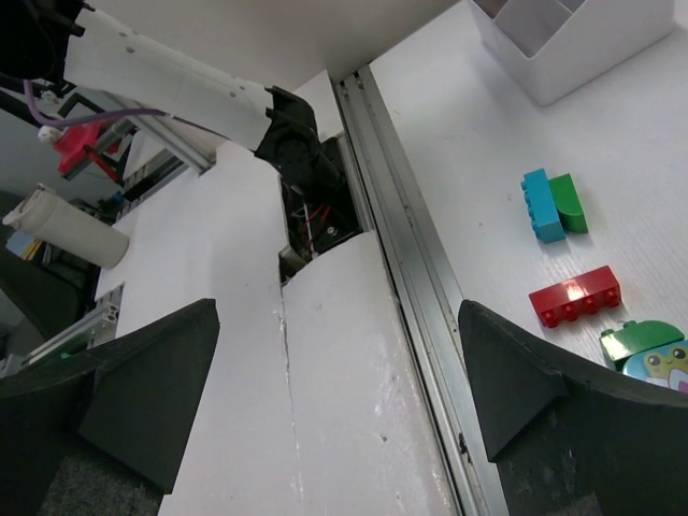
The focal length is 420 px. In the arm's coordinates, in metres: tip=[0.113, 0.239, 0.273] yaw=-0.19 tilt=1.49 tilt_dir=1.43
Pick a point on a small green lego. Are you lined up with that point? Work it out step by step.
Small green lego: pixel (562, 187)
Where the gripper would land if lowered vertically: (514, 440)
Offset right in the image ≈ 0.093 m
Offset up in the image ≈ 0.198 m
Image right, in the arm's axes = (cos(yaw), sin(yaw)) = (cos(-0.19), sin(-0.19)) = (0.982, -0.189)
Image up, in the arm's axes = (-sin(yaw), cos(yaw)) = (0.189, 0.982)
Move = offset right * image right + offset up * image up = 0.093 * (0.982, -0.189) + 0.198 * (0.189, 0.982) = (0.129, 0.177) m
Target = tip + move = (0.113, 0.239) + (0.129, 0.177) = (0.242, 0.416) m
Distance to move = sqrt(0.129^2 + 0.177^2) = 0.219 m
Lined up (within 0.02 m)? 0.219 >= 0.02, so no
